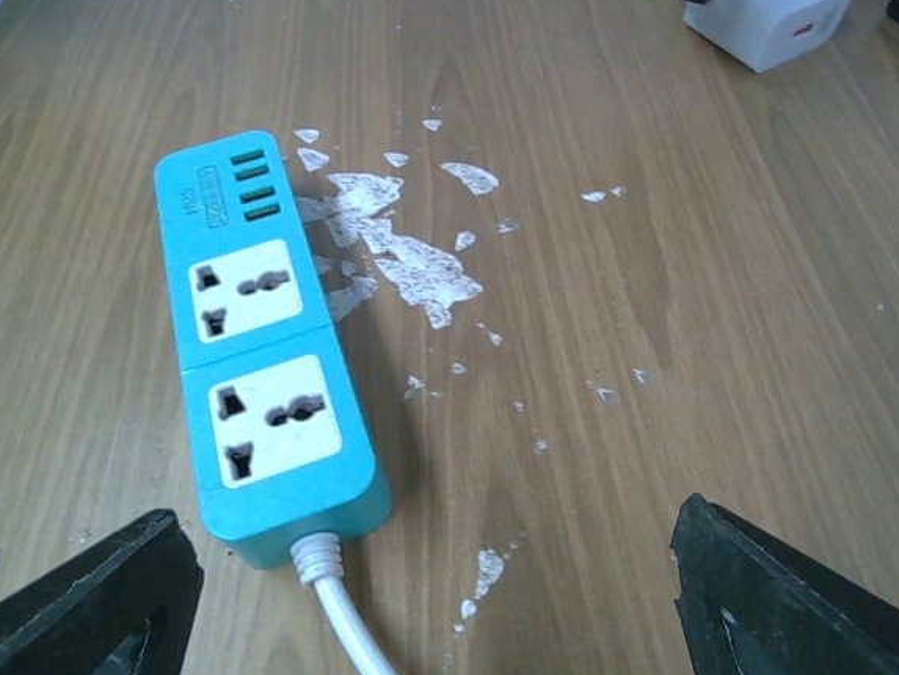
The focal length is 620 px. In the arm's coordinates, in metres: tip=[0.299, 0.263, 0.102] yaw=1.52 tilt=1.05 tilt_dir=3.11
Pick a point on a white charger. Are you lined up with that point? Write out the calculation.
White charger: at (777, 8)
Going straight down, the gripper lands at: (448, 628)
Error right in the picture ≈ 0.151 m
Error up in the picture ≈ 0.243 m
Picture right, in the arm's axes = (cos(yaw), sin(yaw)) = (cos(1.52), sin(1.52)) = (0.051, 0.999)
Picture up, in the arm's axes = (-sin(yaw), cos(yaw)) = (-0.999, 0.051)
Move = error right · picture right + error up · picture up = 0.151 · (0.051, 0.999) + 0.243 · (-0.999, 0.051) = (-0.235, 0.163) m
New position = tip + move = (0.299, 0.263) + (-0.235, 0.163) = (0.064, 0.426) m
Length of the move = √((-0.235)² + 0.163²) = 0.286 m
Lined up (within 0.02 m)? 0.286 ≥ 0.02, so no
